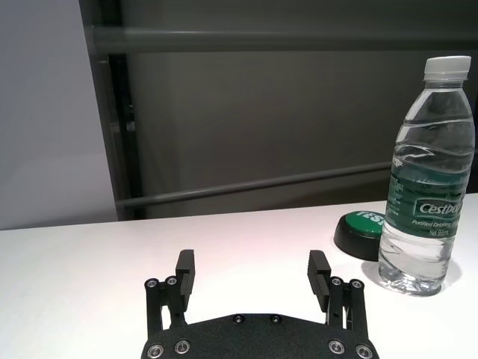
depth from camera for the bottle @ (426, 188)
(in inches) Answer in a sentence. Seen from the camera, the bottle @ (426, 188) lies at a depth of 10 in.
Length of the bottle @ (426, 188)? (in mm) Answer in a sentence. End to end, the bottle @ (426, 188) spans about 222 mm.
